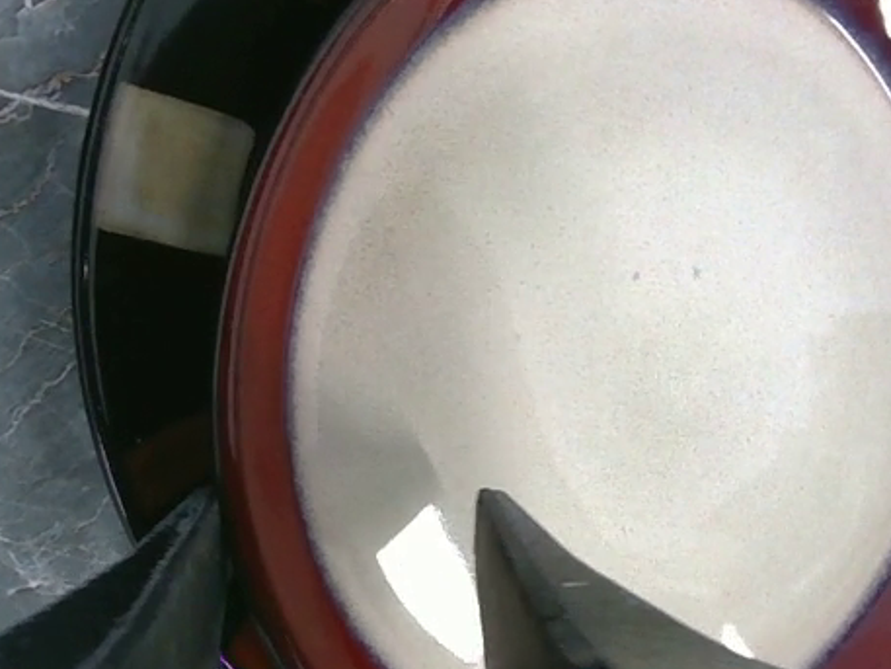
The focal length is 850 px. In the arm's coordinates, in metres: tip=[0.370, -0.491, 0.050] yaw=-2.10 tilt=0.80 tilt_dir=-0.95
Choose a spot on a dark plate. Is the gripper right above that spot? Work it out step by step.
Dark plate: at (236, 2)
Going straight down, the gripper lands at: (344, 496)
Error right in the image: about -0.018 m
Error up in the image: about 0.086 m
Image right, in the arm's axes = (cos(yaw), sin(yaw)) = (cos(-2.10), sin(-2.10)) = (-0.505, -0.863)
Image up, in the arm's axes = (-sin(yaw), cos(yaw)) = (0.863, -0.505)
Move = error right * image right + error up * image up = -0.018 * (-0.505, -0.863) + 0.086 * (0.863, -0.505) = (0.083, -0.028) m
Goal = tip + move = (0.370, -0.491) + (0.083, -0.028) = (0.453, -0.519) m
Length of the move = sqrt(0.083^2 + (-0.028)^2) = 0.088 m
Lined up (within 0.02 m)? 0.088 >= 0.02, so no
